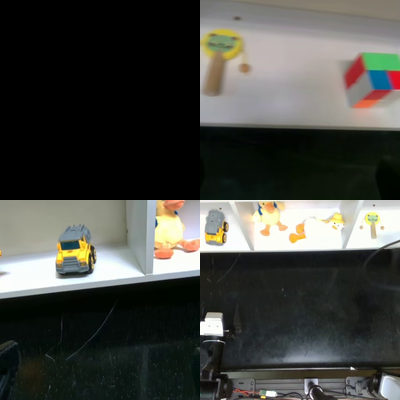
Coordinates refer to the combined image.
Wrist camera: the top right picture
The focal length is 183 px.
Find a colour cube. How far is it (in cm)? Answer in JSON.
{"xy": [377, 79], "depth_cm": 19.2}
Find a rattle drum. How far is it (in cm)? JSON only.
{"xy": [219, 55], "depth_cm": 22.5}
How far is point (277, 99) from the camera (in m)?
0.22
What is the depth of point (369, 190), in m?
0.27
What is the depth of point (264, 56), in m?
0.24
